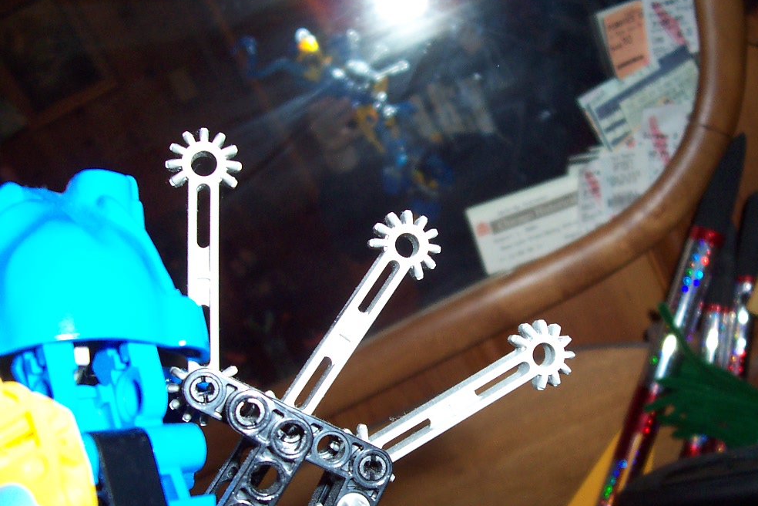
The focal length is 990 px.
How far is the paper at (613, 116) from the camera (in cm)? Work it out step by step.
Endpoints: (582, 110), (659, 65)
Physical span ≈ 6.3 cm
Span in the image = √((659 − 582)² + (110 − 65)²) = 89 px
Depth = focal length × physical span ÷ span in the image = 990 × 6.3 ÷ 89 = 70.1 cm
